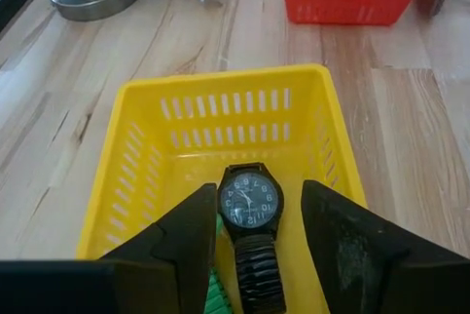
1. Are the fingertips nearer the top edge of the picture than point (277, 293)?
Yes.
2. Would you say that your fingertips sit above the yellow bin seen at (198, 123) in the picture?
No.
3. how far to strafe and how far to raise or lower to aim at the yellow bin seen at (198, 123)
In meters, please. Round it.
Jog 0.03 m left and 0.00 m up.
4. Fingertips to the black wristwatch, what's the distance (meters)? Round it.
The gap is 0.06 m.
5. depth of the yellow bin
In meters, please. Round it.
0.19 m.
